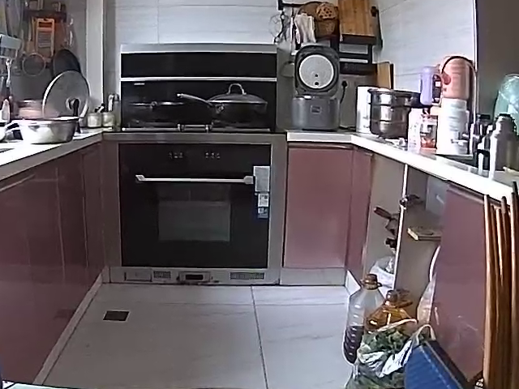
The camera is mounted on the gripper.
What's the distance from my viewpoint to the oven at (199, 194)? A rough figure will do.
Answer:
2.5 m
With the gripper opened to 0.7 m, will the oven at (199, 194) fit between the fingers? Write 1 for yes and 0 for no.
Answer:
0
